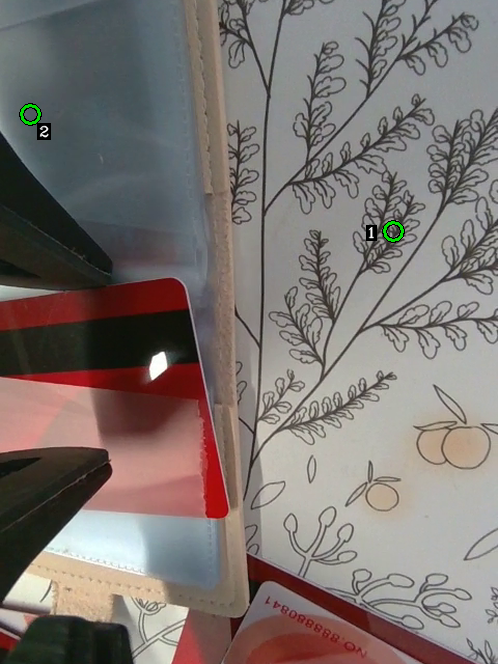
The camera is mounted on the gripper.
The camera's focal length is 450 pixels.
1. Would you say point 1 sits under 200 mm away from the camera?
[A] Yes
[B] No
A
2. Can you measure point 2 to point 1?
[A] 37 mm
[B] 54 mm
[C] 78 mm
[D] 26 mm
C
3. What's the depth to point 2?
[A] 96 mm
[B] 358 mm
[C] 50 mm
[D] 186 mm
A
